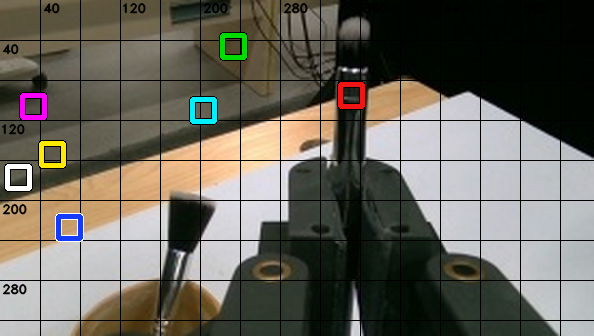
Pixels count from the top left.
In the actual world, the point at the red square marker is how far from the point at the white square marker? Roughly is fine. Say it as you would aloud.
one hundred fifty centimetres
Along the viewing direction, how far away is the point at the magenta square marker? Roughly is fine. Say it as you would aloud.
one hundred sixty-six centimetres
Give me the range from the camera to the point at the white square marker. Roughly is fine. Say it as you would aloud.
one hundred thirty-five centimetres
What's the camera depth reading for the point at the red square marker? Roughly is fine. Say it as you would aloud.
nine centimetres
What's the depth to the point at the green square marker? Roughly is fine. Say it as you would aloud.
one hundred ninety centimetres
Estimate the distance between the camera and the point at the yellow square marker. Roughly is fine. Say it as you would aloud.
one hundred forty-five centimetres
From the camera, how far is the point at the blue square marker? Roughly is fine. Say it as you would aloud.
forty-one centimetres
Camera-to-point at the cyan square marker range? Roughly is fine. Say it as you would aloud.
one hundred seventy-three centimetres
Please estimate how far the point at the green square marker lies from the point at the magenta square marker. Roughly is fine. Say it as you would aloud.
seventy-eight centimetres
